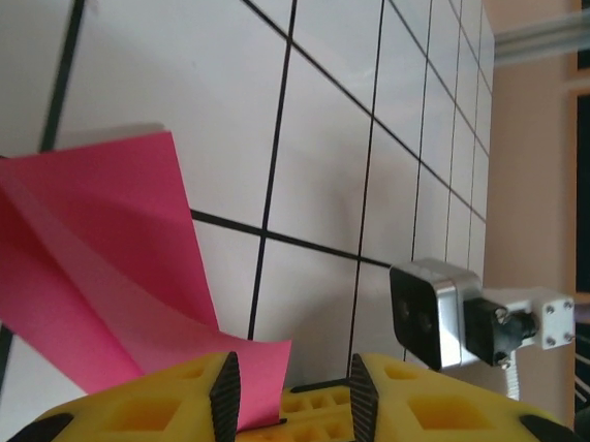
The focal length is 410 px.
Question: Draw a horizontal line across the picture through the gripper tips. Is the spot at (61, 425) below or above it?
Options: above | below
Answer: below

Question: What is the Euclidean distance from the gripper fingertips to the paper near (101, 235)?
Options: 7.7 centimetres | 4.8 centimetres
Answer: 7.7 centimetres

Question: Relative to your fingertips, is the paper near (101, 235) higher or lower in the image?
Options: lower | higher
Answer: higher

